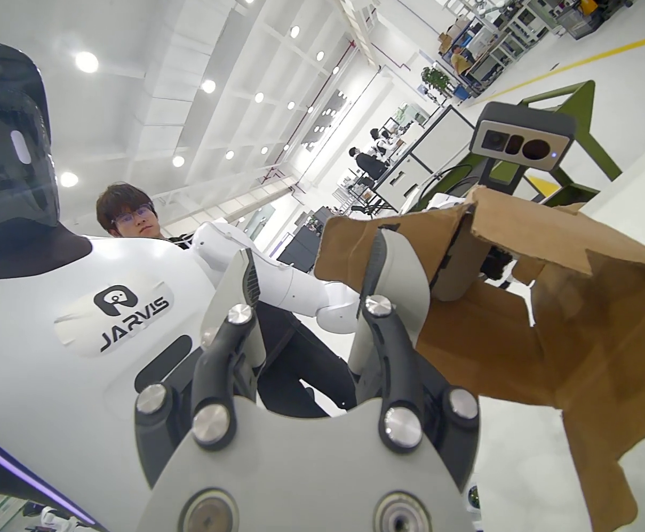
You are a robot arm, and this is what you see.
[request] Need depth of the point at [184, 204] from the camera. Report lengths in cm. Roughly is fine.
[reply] 461 cm
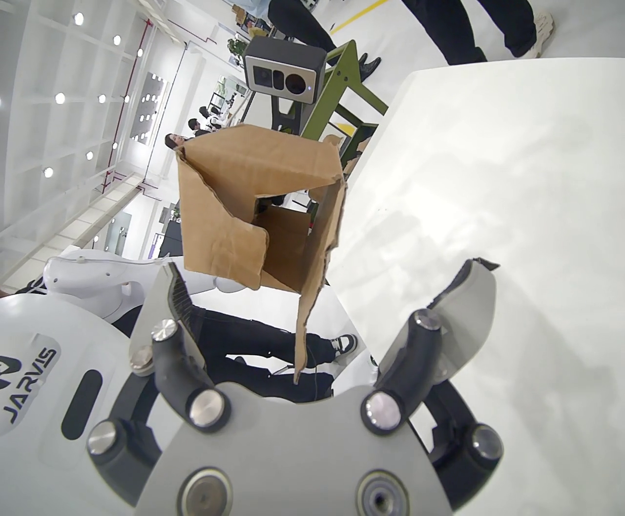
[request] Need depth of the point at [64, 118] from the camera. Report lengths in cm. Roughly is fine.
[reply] 374 cm
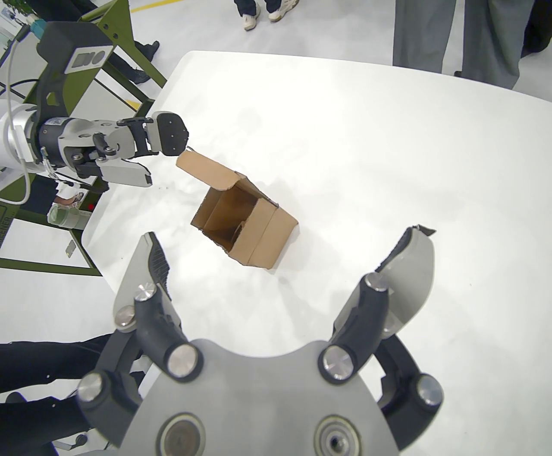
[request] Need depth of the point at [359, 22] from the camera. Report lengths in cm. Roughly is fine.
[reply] 108 cm
